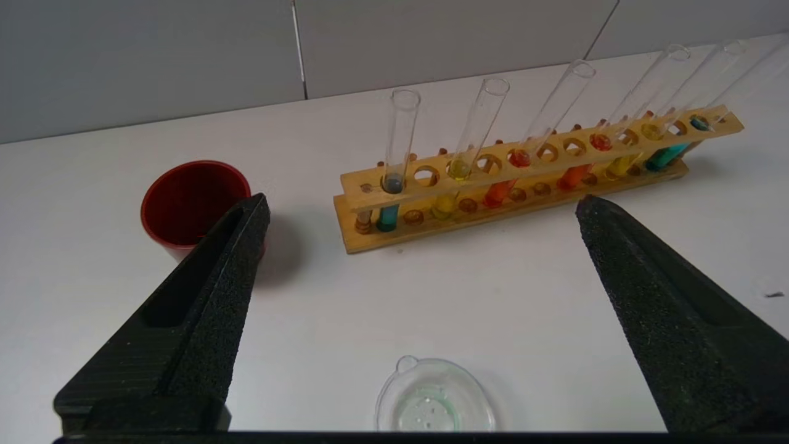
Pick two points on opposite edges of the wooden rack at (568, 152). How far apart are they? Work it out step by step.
Actual size: about 43.8 cm
Edges: (337, 216), (741, 124)
Size in the image = sqrt((741 - 337)^2 + (216 - 124)^2) = 414 px
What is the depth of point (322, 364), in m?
0.34
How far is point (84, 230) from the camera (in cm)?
38.8
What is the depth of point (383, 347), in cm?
35.4
